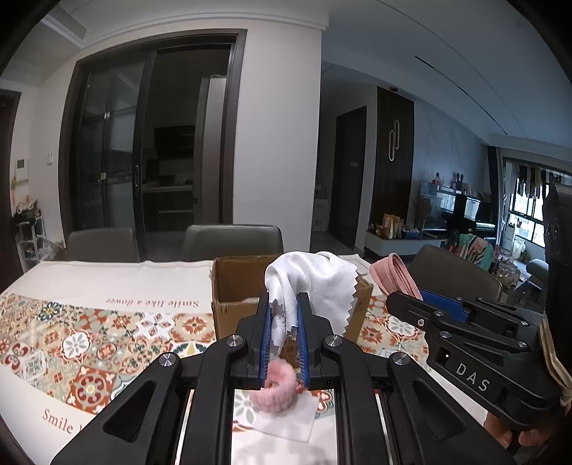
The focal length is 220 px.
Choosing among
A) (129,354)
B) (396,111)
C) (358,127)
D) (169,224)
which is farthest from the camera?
(169,224)

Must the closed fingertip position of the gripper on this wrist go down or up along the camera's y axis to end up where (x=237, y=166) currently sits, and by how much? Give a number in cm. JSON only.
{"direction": "up", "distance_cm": 54.5}

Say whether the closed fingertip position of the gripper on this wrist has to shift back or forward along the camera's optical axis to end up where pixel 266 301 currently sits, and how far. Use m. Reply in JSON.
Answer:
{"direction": "back", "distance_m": 0.019}

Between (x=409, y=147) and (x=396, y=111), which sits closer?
(x=396, y=111)

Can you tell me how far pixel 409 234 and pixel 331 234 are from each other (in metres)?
1.506

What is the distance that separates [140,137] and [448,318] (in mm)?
1782

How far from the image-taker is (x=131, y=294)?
473 mm

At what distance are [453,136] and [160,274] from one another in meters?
4.194

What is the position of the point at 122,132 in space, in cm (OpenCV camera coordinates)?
(-121.5, -83.8, 116.8)

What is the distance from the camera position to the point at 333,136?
3.388 metres

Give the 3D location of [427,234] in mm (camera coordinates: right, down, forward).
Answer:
(1990, -118, 2568)

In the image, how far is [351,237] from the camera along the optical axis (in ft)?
10.238

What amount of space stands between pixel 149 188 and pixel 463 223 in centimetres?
520.4

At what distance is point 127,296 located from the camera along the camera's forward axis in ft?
1.511

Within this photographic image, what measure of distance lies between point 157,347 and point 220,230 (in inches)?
19.49

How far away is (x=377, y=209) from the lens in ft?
8.469

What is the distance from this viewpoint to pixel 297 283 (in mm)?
122

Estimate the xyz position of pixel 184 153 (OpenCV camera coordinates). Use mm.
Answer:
(-1585, -1444, 3065)

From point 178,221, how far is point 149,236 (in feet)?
1.686

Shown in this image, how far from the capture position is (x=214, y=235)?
75.5 cm

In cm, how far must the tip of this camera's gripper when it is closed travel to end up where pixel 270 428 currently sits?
22.5

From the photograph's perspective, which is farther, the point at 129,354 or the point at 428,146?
the point at 428,146

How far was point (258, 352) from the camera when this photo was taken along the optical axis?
0.072 metres

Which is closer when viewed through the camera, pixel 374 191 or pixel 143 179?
pixel 374 191

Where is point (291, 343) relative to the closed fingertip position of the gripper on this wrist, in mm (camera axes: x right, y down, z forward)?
(12, 110, 166)

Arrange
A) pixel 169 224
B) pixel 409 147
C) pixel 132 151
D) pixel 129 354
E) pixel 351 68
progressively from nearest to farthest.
1. pixel 129 354
2. pixel 132 151
3. pixel 351 68
4. pixel 409 147
5. pixel 169 224

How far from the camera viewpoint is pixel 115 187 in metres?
1.294
